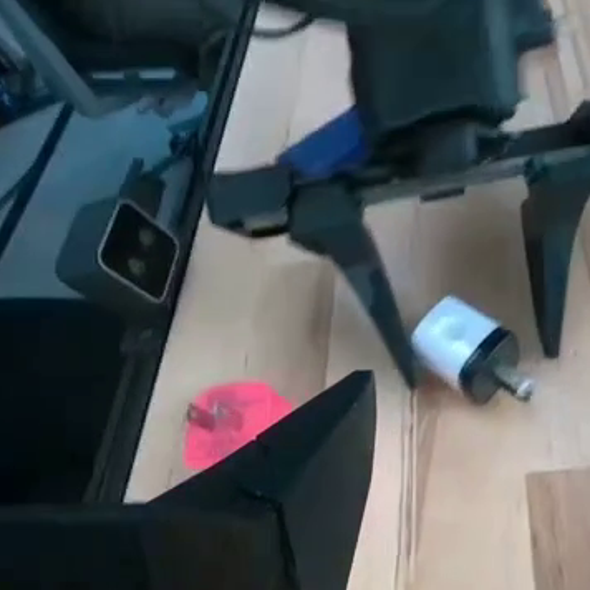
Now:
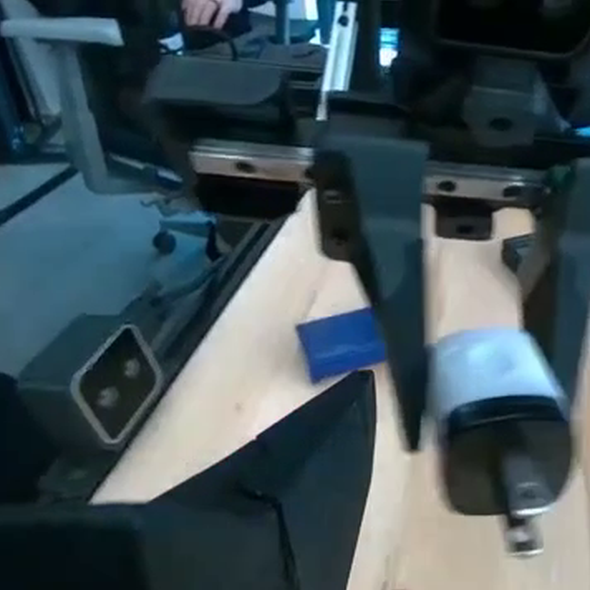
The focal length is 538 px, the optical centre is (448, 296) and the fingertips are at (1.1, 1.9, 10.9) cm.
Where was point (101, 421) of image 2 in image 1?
[141, 286]
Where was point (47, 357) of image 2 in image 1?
[69, 249]
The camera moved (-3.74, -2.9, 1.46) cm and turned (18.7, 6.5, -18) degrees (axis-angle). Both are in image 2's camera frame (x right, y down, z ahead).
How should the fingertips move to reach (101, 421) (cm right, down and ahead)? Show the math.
In image 1: (141, 286)
Lens distortion: small
With the camera's turn undone = (141, 286) rotated by (-18.7, -6.5, 18) degrees = (40, 353)
Shift in y = 353 - 421 = -68 px
Pixels from centre = 353 - 296 = 57 px
Depth = (focal length * move down - pixels from centre * move ahead) / shift = (538 * (-2.9) - 57 * 1.46) / (-68) = (-1560.2 - 83.22) / (-68) = -1643.42 / (-68) = 24.2 cm
Right of the camera ~ -15.8 cm
Down from the camera ~ 5.7 cm
Offset = (right, down, depth) - fingertips = (-15.8, 5.7, 24.2) - (1.1, 1.9, 10.9) = (-16.9, 3.8, 13.3) cm
Between the fingers? no
